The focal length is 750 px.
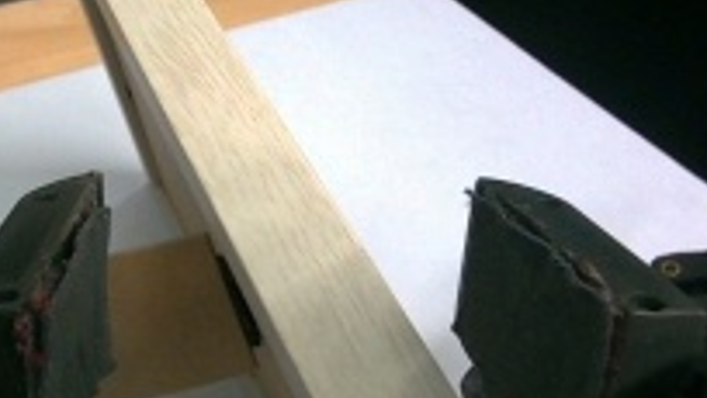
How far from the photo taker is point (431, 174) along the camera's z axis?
45.8cm

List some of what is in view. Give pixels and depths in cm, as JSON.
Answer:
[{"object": "brown back stand", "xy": [161, 316], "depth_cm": 19.3}]

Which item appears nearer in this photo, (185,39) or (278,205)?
(278,205)

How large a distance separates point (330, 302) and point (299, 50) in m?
0.424

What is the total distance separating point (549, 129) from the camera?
0.530m

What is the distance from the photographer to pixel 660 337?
0.249ft

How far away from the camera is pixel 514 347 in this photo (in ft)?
0.313

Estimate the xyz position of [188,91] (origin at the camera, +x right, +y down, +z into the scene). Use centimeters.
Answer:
(-3.1, -2.0, 13.8)

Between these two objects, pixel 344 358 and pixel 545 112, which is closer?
pixel 344 358

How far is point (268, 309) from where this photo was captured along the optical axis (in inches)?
3.75

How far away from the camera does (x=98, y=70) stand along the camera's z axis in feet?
1.390

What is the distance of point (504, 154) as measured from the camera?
496 millimetres

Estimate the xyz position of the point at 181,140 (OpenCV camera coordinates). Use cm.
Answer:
(-3.0, -1.0, 12.7)

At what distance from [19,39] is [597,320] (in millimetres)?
455

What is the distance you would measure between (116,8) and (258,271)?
0.260 ft

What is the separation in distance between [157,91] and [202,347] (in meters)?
0.086

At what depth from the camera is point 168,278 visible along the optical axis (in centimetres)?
18.9

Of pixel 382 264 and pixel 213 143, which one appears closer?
pixel 213 143
